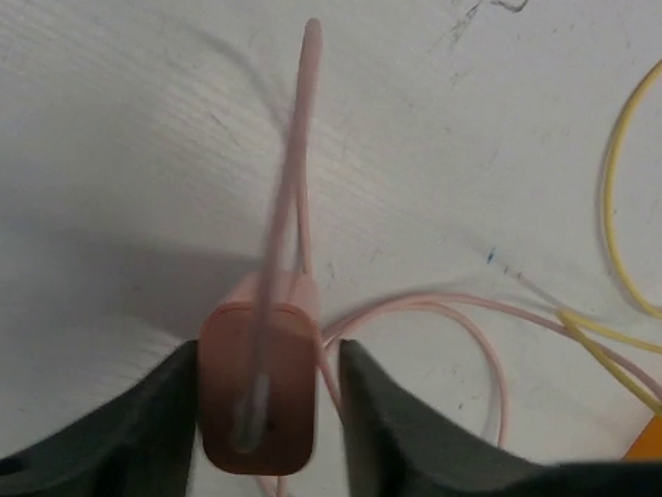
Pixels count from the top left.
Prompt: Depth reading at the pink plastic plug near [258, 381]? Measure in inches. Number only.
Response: 4.8

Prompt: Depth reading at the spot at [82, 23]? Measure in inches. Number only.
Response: 5.4

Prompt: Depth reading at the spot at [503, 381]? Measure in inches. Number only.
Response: 9.2

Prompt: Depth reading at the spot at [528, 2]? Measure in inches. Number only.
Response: 7.7

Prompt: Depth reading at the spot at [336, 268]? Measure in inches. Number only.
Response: 7.4

